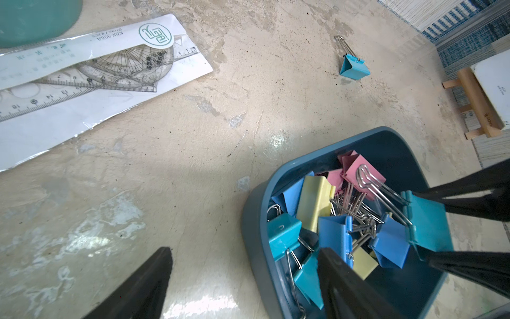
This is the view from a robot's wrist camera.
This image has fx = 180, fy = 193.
Question: Check the distance from my fingertips to the blue clip at x=335, y=226. Answer in a sentence.
Answer: It measures 9.5 cm.

Question: In your own frame, how far and which ways do you need to move to touch the dark teal storage box at x=409, y=286? Answer in a sentence.
Answer: 16.6 cm to the right, 10.8 cm down and 4.4 cm forward to get there.

